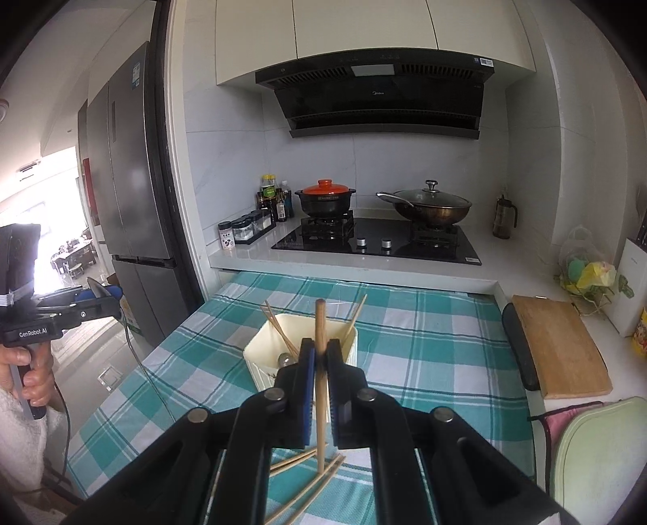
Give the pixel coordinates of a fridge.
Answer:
[133,194]

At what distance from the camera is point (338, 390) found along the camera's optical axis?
81mm

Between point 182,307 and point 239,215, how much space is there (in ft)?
1.74

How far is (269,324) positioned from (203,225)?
0.65 metres

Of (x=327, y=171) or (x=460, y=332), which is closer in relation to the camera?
(x=460, y=332)

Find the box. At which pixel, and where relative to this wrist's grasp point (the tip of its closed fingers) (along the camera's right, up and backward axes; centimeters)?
[263,355], offset (-9.9, -9.8, -28.6)

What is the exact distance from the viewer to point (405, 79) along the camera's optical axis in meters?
0.69

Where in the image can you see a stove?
(376, 242)

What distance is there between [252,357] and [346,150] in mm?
1084

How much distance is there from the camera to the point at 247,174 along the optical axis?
1.11 metres

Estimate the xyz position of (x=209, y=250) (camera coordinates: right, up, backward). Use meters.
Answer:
(-0.445, 0.116, -0.939)

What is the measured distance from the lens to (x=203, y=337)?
593 mm

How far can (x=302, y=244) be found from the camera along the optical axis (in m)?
0.94

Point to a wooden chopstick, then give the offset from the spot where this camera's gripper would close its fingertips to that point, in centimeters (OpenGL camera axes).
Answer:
(320, 364), offset (0.0, -0.4, 1.5)

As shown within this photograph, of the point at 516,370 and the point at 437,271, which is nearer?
the point at 516,370

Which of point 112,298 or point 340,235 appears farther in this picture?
point 340,235

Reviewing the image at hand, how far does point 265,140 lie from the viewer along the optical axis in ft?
3.91

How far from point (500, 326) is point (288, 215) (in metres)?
1.10

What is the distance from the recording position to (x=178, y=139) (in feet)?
2.21

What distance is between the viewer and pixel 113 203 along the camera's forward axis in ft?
3.21

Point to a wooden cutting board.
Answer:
(562, 347)

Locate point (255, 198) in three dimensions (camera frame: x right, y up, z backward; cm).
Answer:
(-32.4, 41.8, -120.4)

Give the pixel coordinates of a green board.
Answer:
[598, 452]
